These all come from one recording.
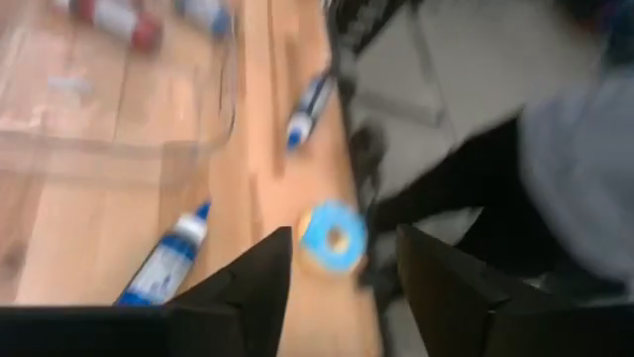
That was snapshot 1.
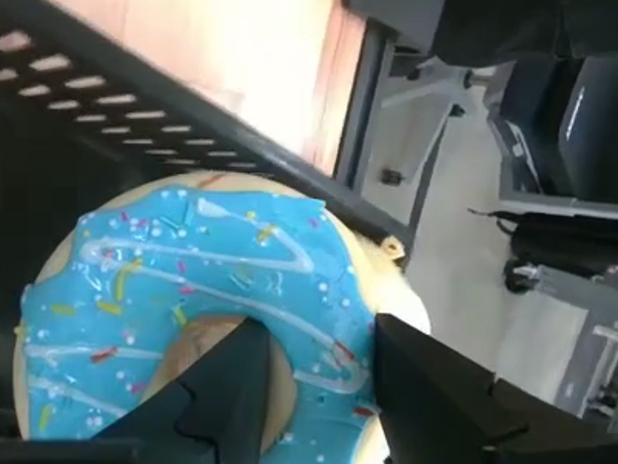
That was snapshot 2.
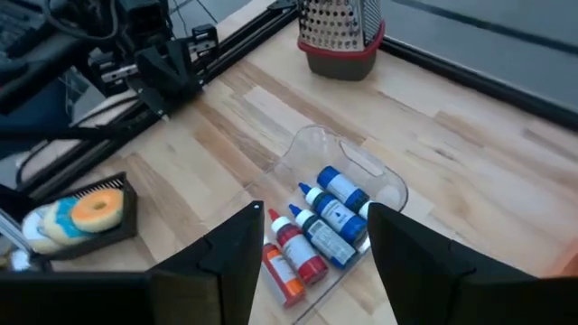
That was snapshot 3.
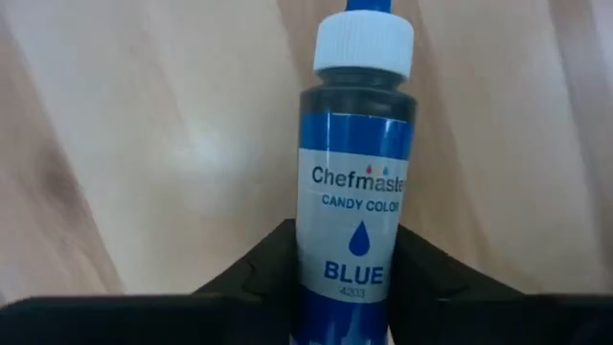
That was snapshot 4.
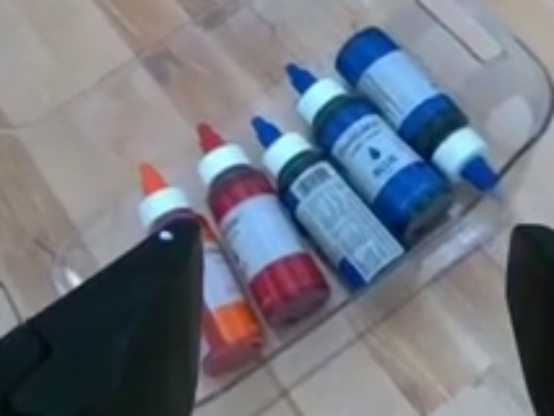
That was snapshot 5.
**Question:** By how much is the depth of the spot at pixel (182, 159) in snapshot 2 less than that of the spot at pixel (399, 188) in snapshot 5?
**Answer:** 29.0 cm.

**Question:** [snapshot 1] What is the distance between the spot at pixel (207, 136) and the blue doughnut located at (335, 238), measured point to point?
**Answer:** 18.5 cm.

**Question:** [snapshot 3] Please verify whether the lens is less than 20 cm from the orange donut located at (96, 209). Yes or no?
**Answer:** No.

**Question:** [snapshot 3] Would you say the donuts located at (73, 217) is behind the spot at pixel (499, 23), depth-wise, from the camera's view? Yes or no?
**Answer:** No.

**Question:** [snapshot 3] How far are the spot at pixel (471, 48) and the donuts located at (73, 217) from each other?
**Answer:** 233.0 cm.

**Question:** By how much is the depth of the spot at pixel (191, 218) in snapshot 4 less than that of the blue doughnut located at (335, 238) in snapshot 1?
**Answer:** 25.5 cm.

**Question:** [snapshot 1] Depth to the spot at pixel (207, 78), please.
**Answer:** 38.8 cm.

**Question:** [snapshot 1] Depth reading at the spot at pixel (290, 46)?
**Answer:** 48.8 cm.

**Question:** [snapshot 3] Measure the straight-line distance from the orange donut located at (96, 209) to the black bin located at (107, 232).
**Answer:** 4.1 cm.

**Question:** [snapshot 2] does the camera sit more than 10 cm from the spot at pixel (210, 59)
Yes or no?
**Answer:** Yes.

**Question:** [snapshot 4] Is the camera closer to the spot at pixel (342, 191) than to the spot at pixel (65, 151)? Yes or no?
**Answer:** Yes.

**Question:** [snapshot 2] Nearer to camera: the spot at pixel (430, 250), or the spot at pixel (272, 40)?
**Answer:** The spot at pixel (272, 40).

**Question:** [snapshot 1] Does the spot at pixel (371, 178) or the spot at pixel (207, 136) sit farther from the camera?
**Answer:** The spot at pixel (371, 178).

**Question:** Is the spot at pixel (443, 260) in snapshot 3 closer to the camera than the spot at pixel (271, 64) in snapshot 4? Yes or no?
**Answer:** Yes.

